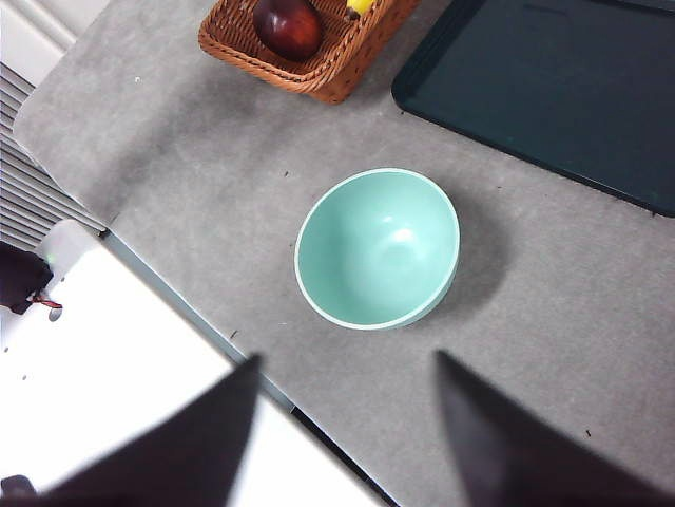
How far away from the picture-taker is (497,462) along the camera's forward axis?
0.081m

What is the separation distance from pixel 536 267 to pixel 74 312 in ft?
1.450

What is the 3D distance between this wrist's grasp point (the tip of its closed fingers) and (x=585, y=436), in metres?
0.230

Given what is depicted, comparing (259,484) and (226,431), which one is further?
(259,484)

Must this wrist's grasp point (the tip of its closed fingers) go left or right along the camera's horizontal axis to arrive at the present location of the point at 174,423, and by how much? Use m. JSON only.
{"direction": "left", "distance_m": 0.032}

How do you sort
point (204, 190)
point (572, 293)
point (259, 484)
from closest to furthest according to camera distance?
point (572, 293), point (259, 484), point (204, 190)

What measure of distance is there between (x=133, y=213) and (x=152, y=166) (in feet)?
0.194

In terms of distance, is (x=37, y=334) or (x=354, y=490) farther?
(x=37, y=334)

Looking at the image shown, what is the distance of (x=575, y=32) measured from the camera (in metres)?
0.388

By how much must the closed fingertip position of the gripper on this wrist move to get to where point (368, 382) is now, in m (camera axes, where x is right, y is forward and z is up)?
(0.016, 0.225, -0.066)

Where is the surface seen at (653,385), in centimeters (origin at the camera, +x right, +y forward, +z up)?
(18.2, 28.2, -7.9)

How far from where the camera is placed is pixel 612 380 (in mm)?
290

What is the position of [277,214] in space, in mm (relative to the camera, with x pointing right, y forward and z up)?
(-63, 440, 34)

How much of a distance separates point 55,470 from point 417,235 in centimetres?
38.0

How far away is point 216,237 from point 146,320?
10.2 centimetres

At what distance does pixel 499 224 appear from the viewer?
35.6cm

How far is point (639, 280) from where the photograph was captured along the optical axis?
0.306 metres

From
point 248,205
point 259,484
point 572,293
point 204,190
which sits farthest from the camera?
point 204,190

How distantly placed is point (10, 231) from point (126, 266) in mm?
969

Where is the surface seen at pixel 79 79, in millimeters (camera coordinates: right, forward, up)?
(-369, 661, 239)

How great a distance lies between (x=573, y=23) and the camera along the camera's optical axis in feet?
1.285

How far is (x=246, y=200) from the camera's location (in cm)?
46.2

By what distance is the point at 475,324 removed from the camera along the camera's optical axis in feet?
1.100

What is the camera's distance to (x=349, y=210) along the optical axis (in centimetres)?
36.3

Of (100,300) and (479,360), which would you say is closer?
(479,360)

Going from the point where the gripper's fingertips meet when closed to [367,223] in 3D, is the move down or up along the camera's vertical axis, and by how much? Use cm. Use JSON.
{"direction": "up", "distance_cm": 5.2}

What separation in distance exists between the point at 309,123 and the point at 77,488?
43.0 centimetres
